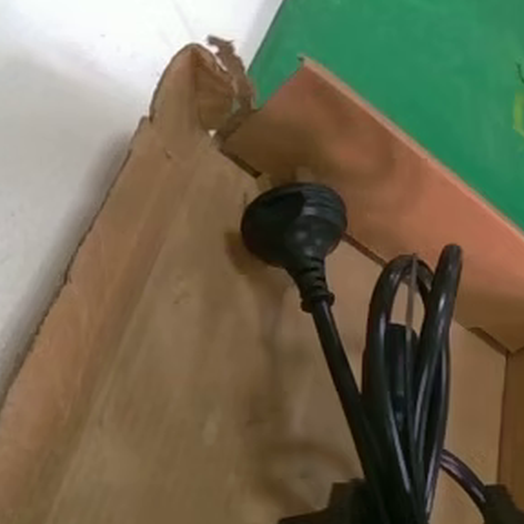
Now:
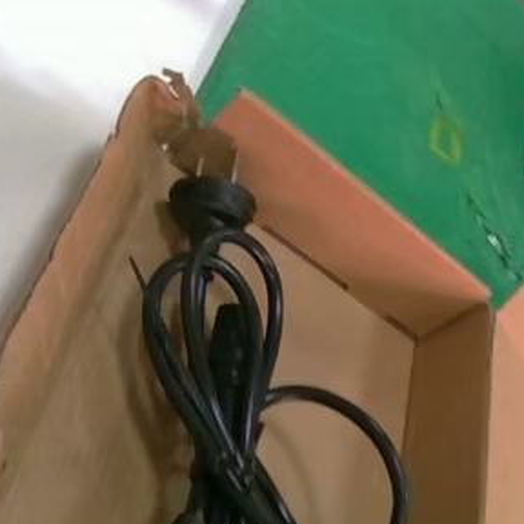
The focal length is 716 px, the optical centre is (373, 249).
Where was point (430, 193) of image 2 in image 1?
[516, 181]
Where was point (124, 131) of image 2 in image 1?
[161, 113]
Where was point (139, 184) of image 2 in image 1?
[180, 180]
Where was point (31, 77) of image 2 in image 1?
[52, 52]
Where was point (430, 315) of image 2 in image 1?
out of view
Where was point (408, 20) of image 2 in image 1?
out of view
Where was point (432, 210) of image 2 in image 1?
[518, 200]
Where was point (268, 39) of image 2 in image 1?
[329, 5]
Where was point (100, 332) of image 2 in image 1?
[137, 363]
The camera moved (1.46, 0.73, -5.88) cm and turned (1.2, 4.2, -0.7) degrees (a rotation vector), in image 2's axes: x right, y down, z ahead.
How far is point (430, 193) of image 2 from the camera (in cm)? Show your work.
In image 1: (516, 181)
Lens distortion: small
With the camera's turn undone = (516, 181) rotated by (-1.2, -4.2, 0.7) degrees = (463, 198)
Disparity in x = 463 - 430 = 33 px
Pixels from centre = 463 - 373 = 90 px
Depth = (focal length * move right - pixels from centre * move ahead) / disparity = (716 * 1.46 - 90 * (-5.88)) / 33 = (1045.36 - (-529.2)) / 33 = 1574.56 / 33 = 47.7 cm
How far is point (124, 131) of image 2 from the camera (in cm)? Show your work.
In image 1: (161, 113)
Lens distortion: small
With the camera's turn undone = (161, 113) rotated by (-1.2, -4.2, 0.7) degrees = (105, 122)
Disparity in x = 105 - 124 = -19 px
Pixels from centre = 105 - 373 = -268 px
Depth = (focal length * move right - pixels from centre * move ahead) / disparity = (716 * 1.46 - (-268) * (-5.88)) / (-19) = (1045.36 - 1575.84) / (-19) = -530.48 / (-19) = 27.9 cm
